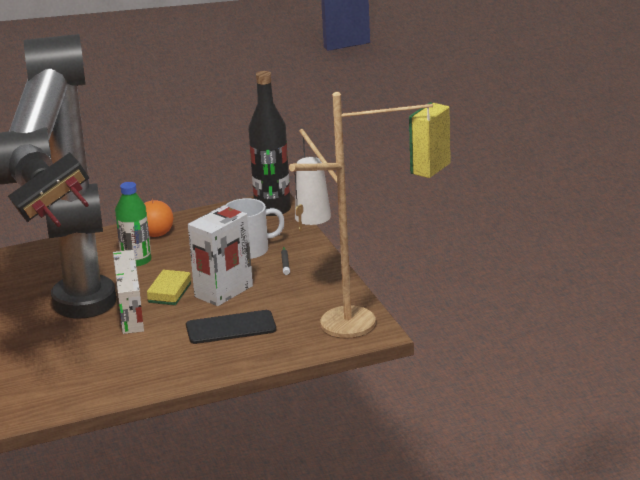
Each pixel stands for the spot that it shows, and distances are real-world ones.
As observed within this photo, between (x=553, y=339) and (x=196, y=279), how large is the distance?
1.370m

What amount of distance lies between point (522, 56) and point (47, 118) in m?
3.194

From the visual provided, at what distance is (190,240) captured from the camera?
347.4 centimetres

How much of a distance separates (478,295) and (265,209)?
4.211 ft

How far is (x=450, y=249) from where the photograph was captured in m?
5.042

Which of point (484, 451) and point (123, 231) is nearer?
point (123, 231)

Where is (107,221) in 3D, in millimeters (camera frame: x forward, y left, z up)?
(5295, 606, 53)

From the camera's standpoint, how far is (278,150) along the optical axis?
3.756 m

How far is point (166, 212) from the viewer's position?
3.732 metres

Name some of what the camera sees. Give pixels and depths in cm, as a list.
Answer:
- box (220, 255): 346.1 cm

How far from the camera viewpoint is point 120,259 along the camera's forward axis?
11.466 ft

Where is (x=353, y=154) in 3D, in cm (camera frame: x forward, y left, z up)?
(561.0, -10.1, 25.9)

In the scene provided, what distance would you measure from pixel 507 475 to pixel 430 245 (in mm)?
1101

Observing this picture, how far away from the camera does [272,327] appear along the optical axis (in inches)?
133.91

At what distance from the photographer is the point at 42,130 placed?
3.259 meters

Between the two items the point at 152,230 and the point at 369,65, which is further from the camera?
the point at 369,65

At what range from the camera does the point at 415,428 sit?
4.279 m

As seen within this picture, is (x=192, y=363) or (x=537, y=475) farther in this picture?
(x=537, y=475)
